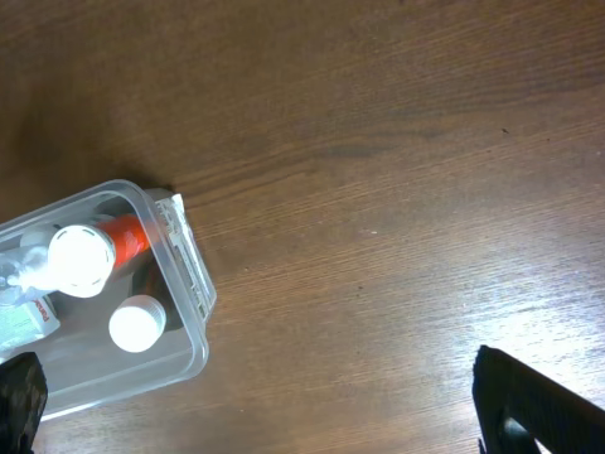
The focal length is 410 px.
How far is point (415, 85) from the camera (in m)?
0.304
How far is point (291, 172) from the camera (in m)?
0.326
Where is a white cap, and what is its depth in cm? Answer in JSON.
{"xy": [139, 317], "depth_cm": 23.9}
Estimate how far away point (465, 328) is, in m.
0.329
